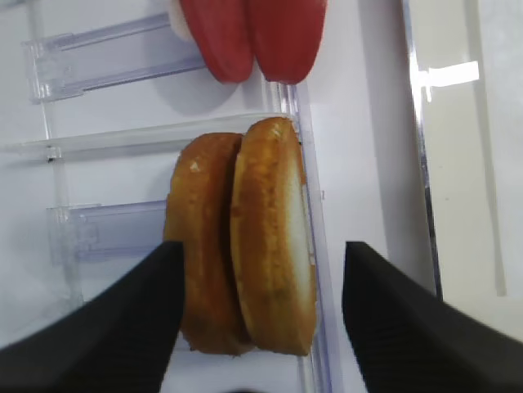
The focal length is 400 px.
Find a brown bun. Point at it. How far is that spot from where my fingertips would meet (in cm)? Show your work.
Where the fingertips would meet: at (265, 270), depth ~ 12.1 cm
Brown bun: at (273, 258), depth ~ 12.9 cm
Forward = object depth - fingertip depth = 12.9 - 12.1 = 0.8 cm
Right of the fingertips ~ 0.2 cm
Down from the fingertips ~ -0.2 cm
Total distance = sqrt(forward**2 + right**2 + down**2) = sqrt(0.8**2 + 0.2**2 + (-0.2)**2) = 0.8 cm
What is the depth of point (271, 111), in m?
0.228
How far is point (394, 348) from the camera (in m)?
0.081
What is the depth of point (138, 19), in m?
0.246
